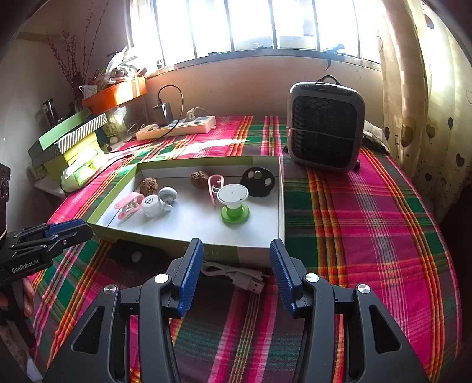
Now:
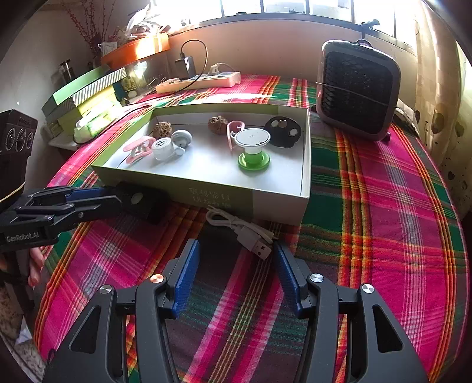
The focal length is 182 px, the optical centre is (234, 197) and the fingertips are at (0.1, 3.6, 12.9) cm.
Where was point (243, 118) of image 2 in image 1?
[222, 171]
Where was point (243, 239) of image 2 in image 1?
[238, 282]
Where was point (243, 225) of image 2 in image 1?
[236, 271]
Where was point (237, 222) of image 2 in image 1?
[230, 270]
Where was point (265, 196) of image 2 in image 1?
[248, 250]
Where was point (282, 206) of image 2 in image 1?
[263, 256]
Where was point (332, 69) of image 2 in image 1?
[300, 114]
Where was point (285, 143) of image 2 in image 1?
[261, 193]
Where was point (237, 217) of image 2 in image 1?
[229, 266]
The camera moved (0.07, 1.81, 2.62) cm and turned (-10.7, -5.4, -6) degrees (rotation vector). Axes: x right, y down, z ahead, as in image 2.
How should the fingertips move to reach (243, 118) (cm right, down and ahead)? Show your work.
Match in image 1: (222, 171)
Lens distortion: too large to triangulate
Depth ≈ 22.9 cm
Right of the camera ≈ 1.2 cm
Down from the camera ≈ -10.8 cm
From the fingertips = (right, down, depth) - fingertips = (1.2, -10.8, 22.9) - (0.1, 3.6, 12.9) = (1.1, -14.4, 10.0) cm
Between the fingers? no
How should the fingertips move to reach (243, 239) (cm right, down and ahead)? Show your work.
Match in image 1: (238, 282)
Lens distortion: small
Without the rotation = (238, 282) rotated by (10.7, 5.4, 6) degrees = (248, 245)
Parallax in y = 245 - 239 = 6 px, too small to triangulate
Depth ≈ 12.9 cm
Right of the camera = (x - centre x) · depth / focal length = (243 - 234) · 12.9 / 182 = 0.6 cm
Down from the camera = (y - centre y) · depth / focal length = (239 - 197) · 12.9 / 182 = 3.0 cm
From the fingertips = (right, down, depth) - fingertips = (0.6, 3.0, 12.9) - (0.1, 3.6, 12.9) = (0.5, -0.6, 0.0) cm
Between the fingers? yes
